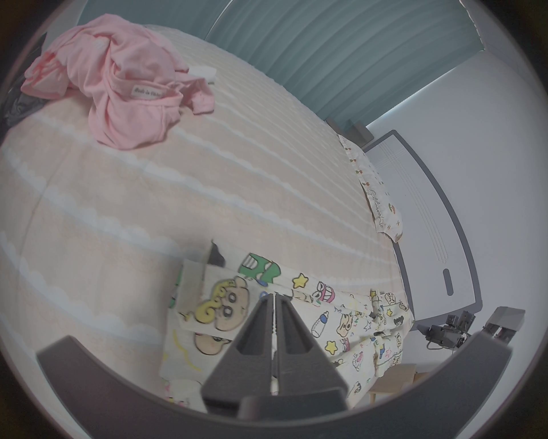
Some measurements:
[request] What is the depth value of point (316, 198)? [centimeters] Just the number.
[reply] 33
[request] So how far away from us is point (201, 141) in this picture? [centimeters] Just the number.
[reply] 19
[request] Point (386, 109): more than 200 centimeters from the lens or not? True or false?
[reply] False.
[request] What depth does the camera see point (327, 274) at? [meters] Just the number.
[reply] 0.24
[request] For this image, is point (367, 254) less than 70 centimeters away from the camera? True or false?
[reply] True.
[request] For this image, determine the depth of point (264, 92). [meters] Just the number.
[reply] 0.48
